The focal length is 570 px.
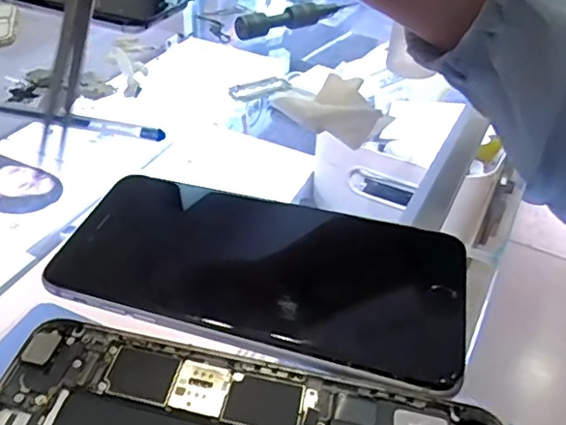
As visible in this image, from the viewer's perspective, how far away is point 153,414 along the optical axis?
17.8 cm

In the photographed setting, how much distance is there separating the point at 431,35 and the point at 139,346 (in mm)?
193

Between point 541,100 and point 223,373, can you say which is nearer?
point 223,373

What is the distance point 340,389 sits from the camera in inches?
7.54

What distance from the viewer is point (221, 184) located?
2.334ft

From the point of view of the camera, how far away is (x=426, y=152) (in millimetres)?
583

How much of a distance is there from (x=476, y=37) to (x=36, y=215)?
1.598 feet

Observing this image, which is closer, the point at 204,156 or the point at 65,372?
the point at 65,372

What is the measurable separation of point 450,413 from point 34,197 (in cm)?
53.9

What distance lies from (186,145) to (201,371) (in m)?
0.52

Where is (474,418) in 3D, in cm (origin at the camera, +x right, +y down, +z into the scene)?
(5.8, 6.3, 18.5)

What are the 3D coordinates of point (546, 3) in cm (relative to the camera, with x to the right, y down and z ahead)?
(9.9, -7.9, 21.9)

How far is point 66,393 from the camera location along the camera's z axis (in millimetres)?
184

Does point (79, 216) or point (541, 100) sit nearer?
point (541, 100)

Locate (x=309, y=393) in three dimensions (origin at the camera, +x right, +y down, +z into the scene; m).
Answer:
(0.008, 0.058, 0.191)

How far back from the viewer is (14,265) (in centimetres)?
52.6

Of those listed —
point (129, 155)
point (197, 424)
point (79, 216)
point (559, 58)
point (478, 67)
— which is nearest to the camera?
point (197, 424)

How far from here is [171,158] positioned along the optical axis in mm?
699

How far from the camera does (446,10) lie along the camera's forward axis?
256 mm

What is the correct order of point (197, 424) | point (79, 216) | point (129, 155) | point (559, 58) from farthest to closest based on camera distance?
point (129, 155)
point (79, 216)
point (559, 58)
point (197, 424)

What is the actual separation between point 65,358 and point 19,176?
0.51m

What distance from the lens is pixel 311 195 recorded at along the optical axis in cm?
67.7
